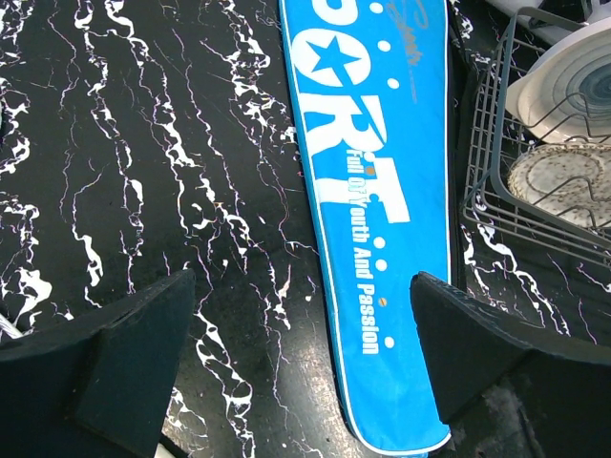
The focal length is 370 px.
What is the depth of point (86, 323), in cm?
9.0
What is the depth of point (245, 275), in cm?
37.2
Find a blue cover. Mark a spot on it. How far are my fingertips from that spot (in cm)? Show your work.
Where the fingertips would meet: at (302, 280), depth: about 14.9 cm
Blue cover: at (368, 61), depth: about 48.0 cm
Forward = object depth - fingertip depth = 48.0 - 14.9 = 33.1 cm
Right of the fingertips: about 8.1 cm
Down from the fingertips: about -24.1 cm
Distance = sqrt(forward^2 + right^2 + down^2) = sqrt(33.1^2 + 8.1^2 + (-24.1)^2) = 41.7 cm
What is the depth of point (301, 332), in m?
0.361
